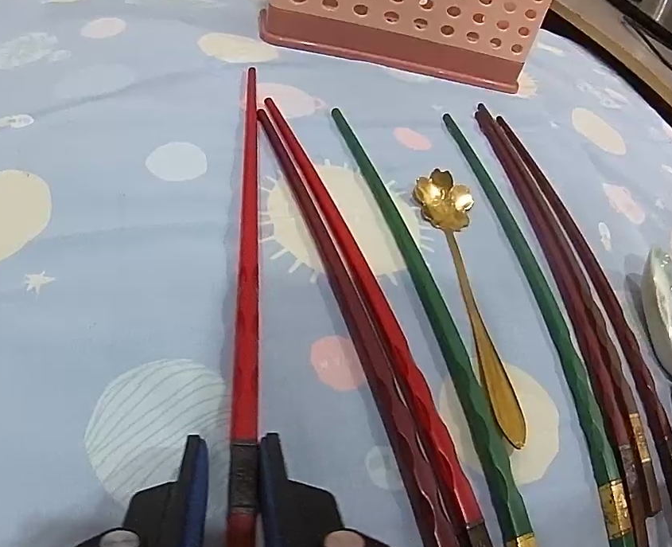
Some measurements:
- How far does the camera sit from the red chopstick located at <245, 315>? A rough figure will do. Answer in a sentence.
- The range from the camera to the red chopstick located at <245, 315> is 0.15 meters.
- Compute the depth of point <530, 545> in camera coordinates. A rough figure will do. Answer in a sentence.
- Point <530, 545> lies at roughly 0.12 meters from the camera.
- Which has the larger distance to the camera, point <5, 302> or point <231, 190>? Answer in a sentence.
- Between point <5, 302> and point <231, 190>, the object deeper in the scene is point <231, 190>.
- Let me know the depth of point <531, 337>. A rough figure will do. Answer in a sentence.
- Seen from the camera, point <531, 337> lies at a depth of 0.18 meters.
- What's the distance to point <115, 286> from the camera position? A rough figure will do. Answer in a sentence.
- In camera coordinates, point <115, 286> has a depth of 0.14 meters.
- Of the two, point <297, 154> and point <563, 54>, which is closest to the camera? Answer in a sentence.
- Of point <297, 154> and point <563, 54>, the lower depth value goes to point <297, 154>.
